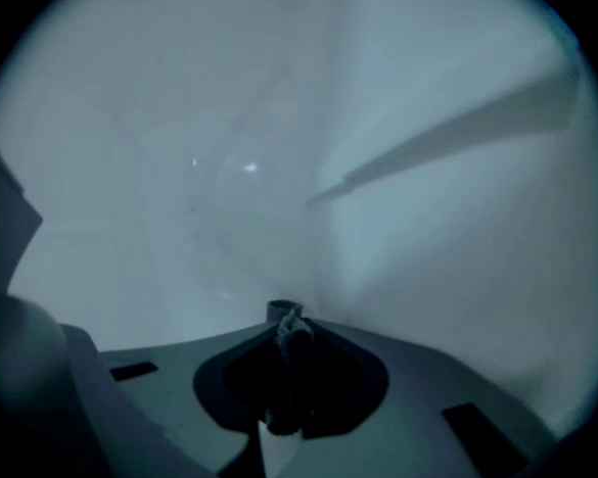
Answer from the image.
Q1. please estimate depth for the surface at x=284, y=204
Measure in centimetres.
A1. The surface at x=284, y=204 sits about 13.1 cm away.

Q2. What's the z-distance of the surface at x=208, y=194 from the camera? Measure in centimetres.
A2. 11.9 cm or so.

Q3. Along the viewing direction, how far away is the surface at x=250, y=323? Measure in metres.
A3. 0.133 m.

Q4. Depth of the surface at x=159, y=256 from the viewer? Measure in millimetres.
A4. The surface at x=159, y=256 sits about 114 mm away.

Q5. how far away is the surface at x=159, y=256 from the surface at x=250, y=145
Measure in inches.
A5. I get 5.2 in.

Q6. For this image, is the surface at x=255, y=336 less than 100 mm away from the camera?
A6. yep

